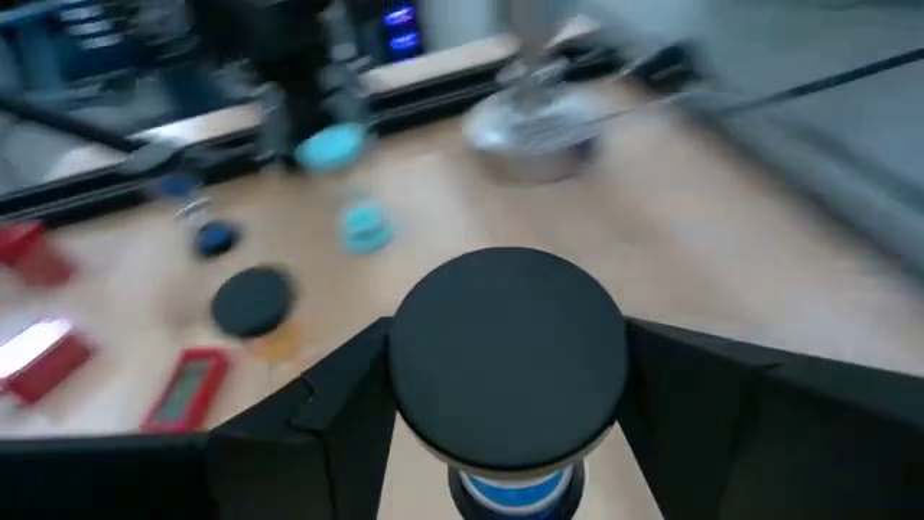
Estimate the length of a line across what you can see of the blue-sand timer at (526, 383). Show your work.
Actual size ≈ 4.2 cm
Endpoints: (391, 383), (624, 383)
Size in the image = 624 - 391 = 233 px
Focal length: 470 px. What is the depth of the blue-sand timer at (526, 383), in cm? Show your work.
Distance from the camera = focal length · actual size / size in the image = 470 · 4.2 / 233 = 8.5 cm
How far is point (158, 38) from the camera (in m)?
0.285
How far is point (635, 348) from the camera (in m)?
0.086
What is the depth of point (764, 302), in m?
0.312
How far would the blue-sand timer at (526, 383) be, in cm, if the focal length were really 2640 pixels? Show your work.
Distance from the camera = focal length · actual size / size in the image = 2640 · 4.2 / 233 = 47.6 cm
